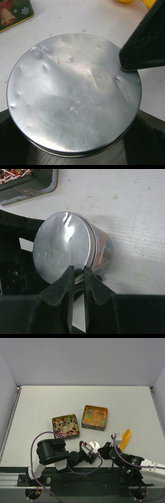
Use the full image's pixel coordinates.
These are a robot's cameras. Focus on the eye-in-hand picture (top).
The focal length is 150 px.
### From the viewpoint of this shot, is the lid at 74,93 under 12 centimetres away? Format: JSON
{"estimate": true}

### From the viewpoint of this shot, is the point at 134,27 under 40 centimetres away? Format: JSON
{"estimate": true}

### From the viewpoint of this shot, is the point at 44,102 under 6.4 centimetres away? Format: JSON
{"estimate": false}

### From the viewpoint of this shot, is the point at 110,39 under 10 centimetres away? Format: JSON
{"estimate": false}

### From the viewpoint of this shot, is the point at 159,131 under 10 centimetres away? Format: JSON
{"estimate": true}

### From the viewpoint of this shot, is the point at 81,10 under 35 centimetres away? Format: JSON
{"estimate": true}

